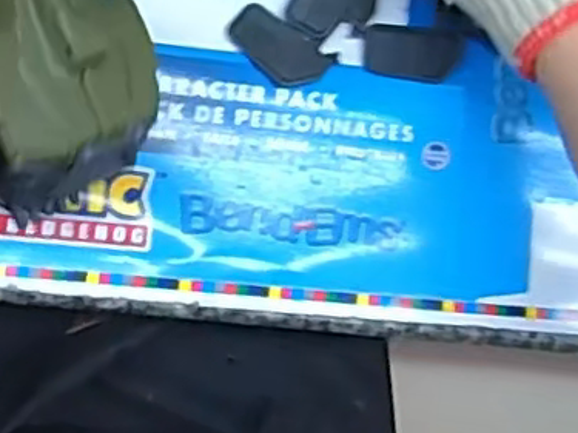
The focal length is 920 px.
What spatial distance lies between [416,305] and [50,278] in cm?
16.5

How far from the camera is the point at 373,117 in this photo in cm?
42.4

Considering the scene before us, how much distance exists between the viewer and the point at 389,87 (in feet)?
1.400

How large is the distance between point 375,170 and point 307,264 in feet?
0.172

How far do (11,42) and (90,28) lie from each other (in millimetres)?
28

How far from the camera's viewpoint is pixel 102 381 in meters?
0.523

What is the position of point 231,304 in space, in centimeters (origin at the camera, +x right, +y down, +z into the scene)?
(-2.6, 3.8, 40.5)

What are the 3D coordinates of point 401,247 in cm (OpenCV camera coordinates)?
(4.8, 1.3, 42.4)

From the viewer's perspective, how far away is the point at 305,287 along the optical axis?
16.53 inches

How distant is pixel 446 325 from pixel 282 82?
0.430ft

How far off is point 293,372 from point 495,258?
0.158m

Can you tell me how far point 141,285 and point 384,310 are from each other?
0.109 meters

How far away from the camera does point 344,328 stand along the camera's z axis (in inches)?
16.60

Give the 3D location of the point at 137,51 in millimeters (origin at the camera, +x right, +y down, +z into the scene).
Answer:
(-57, -61, 337)

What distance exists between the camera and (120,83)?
326 mm

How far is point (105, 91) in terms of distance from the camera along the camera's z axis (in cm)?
31.8

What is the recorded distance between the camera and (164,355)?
0.537 meters

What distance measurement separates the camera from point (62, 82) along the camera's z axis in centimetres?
30.7
